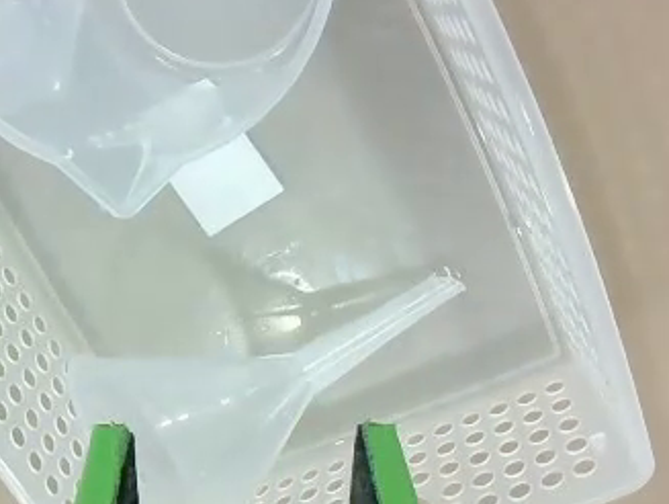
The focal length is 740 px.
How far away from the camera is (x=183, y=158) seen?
0.172m

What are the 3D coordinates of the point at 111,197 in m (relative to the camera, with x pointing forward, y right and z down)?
(0.164, -0.051, -0.013)

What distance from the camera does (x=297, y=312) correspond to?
298 millimetres

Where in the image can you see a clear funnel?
(242, 396)

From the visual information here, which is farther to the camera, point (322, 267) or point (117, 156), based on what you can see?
point (322, 267)

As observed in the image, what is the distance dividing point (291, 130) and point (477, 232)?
0.081m

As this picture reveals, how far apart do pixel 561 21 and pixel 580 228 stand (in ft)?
0.303

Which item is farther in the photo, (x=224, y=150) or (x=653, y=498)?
(x=653, y=498)

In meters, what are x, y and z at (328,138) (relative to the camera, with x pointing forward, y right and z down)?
(0.273, -0.002, -0.042)

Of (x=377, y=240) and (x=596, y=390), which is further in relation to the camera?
(x=377, y=240)

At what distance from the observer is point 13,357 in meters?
0.266

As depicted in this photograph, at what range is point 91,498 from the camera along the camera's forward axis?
11.5 centimetres

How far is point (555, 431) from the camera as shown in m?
0.262

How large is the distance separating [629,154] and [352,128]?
0.352 feet

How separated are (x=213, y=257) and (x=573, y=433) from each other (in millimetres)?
153

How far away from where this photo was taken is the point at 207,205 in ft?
0.927

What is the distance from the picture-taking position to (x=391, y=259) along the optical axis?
0.288m

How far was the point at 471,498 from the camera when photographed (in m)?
0.256
